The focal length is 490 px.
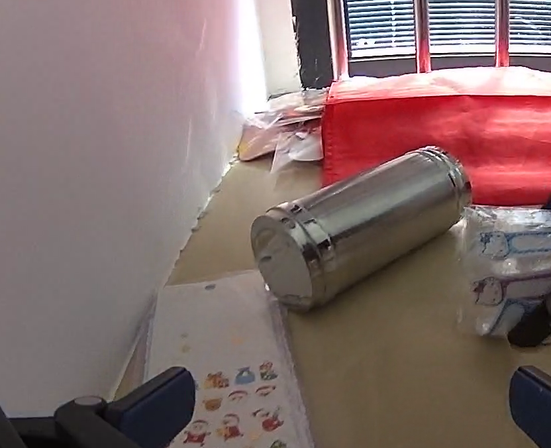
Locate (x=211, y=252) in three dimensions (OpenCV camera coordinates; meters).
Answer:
(-0.048, 0.021, 0.371)

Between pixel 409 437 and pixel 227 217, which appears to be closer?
pixel 409 437

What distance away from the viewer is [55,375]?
20.2 cm

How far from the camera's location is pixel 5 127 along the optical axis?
0.18 m

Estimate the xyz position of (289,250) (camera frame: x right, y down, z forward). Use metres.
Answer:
(0.008, 0.014, 0.266)

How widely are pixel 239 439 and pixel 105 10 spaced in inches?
9.80

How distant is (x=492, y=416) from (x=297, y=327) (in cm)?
12.1

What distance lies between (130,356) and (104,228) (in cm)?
7.5

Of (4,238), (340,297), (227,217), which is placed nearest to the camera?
(4,238)

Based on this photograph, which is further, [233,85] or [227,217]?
[233,85]

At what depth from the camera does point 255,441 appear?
0.20 meters

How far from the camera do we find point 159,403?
0.386ft

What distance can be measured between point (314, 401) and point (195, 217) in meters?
0.23

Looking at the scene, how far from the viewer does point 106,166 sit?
274mm

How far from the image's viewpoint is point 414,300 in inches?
10.98

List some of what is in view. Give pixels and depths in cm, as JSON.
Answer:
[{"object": "packet", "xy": [522, 264], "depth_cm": 20.4}, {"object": "red cloth bag", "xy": [462, 125], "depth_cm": 46.5}, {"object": "shiny steel cup", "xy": [363, 229], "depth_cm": 28.3}, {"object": "beige table", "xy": [422, 403], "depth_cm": 21.0}]

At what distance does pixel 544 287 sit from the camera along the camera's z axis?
7.96 inches

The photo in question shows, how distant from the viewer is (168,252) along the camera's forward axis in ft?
1.17
